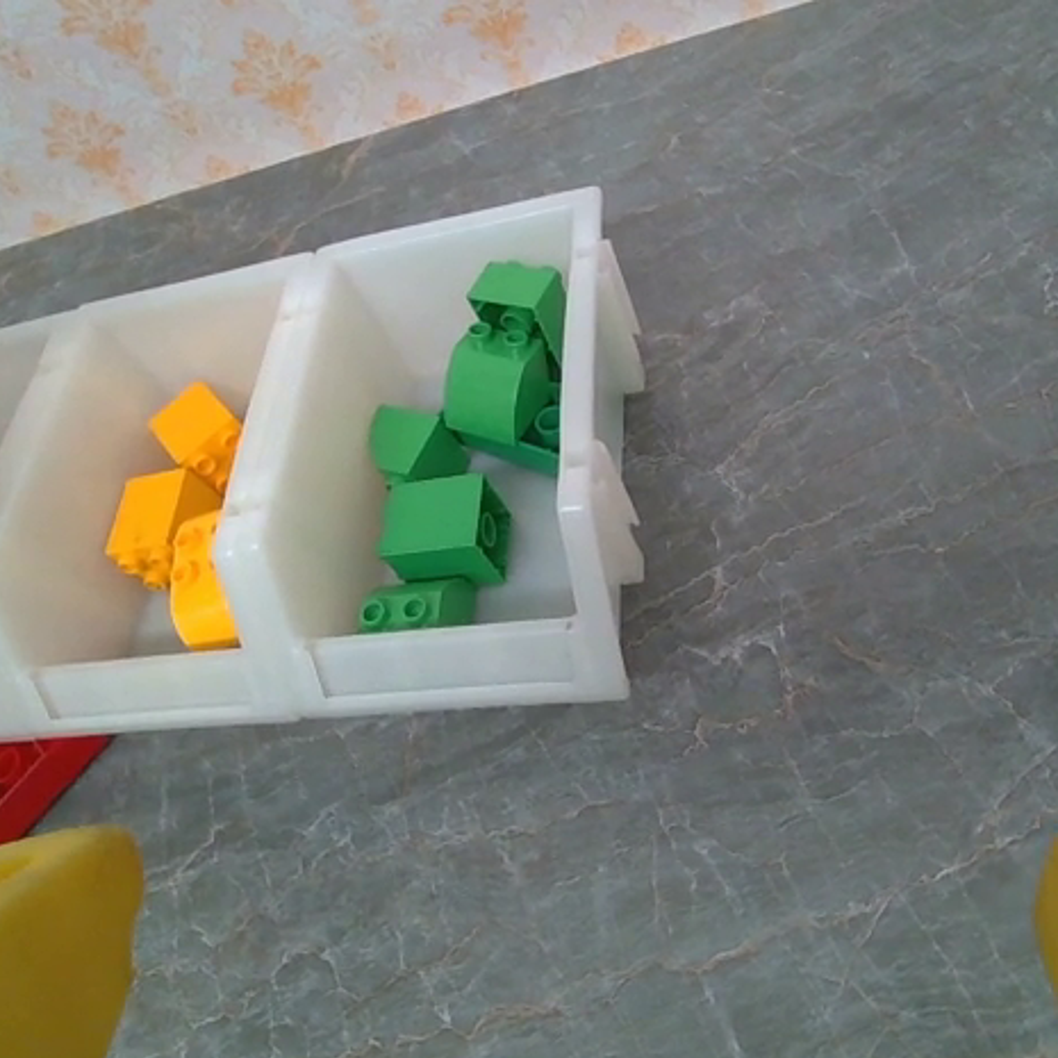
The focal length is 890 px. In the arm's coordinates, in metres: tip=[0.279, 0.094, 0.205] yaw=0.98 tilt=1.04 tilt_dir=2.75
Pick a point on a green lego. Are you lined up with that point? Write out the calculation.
Green lego: pixel (447, 524)
Spot straight below the gripper: (811, 1008)
Offset right in the picture ≈ -0.105 m
Offset up in the picture ≈ 0.156 m
Picture right, in the arm's axes = (cos(yaw), sin(yaw)) = (cos(0.98), sin(0.98)) = (0.557, 0.830)
Picture up, in the arm's axes = (-sin(yaw), cos(yaw)) = (-0.830, 0.557)
Move = offset right · picture right + offset up · picture up = -0.105 · (0.557, 0.830) + 0.156 · (-0.830, 0.557) = (-0.188, 0.000) m
New position = tip + move = (0.279, 0.094) + (-0.188, 0.000) = (0.091, 0.094) m
Length of the move = √((-0.188)² + 0.000²) = 0.188 m
Lined up (within 0.02 m)? 0.188 ≥ 0.02, so no
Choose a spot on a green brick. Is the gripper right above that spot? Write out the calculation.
Green brick: pixel (410, 444)
Spot straight below the gripper: (811, 1008)
Offset right in the picture ≈ -0.126 m
Offset up in the picture ≈ 0.199 m
Picture right, in the arm's axes = (cos(yaw), sin(yaw)) = (cos(0.98), sin(0.98)) = (0.557, 0.830)
Picture up, in the arm's axes = (-sin(yaw), cos(yaw)) = (-0.830, 0.557)
Move = offset right · picture right + offset up · picture up = -0.126 · (0.557, 0.830) + 0.199 · (-0.830, 0.557) = (-0.235, 0.006) m
New position = tip + move = (0.279, 0.094) + (-0.235, 0.006) = (0.044, 0.100) m
Length of the move = √((-0.235)² + 0.006²) = 0.235 m
Lined up (within 0.02 m)? 0.235 ≥ 0.02, so no
